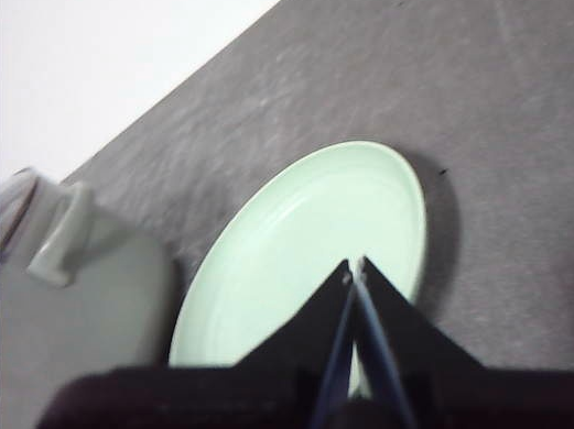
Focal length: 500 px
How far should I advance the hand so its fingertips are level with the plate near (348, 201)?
Around 0.193 m to go.

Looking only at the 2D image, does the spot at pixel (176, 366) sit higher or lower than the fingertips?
In the 2D image, the spot at pixel (176, 366) appears lower than the fingertips.

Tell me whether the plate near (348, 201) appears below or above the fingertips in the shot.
In the shot, the plate near (348, 201) is above the fingertips.

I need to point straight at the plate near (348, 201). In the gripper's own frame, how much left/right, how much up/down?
To line the gripper up with the plate near (348, 201) in its own frame, it should move 0.004 m to the left and 0.067 m down.

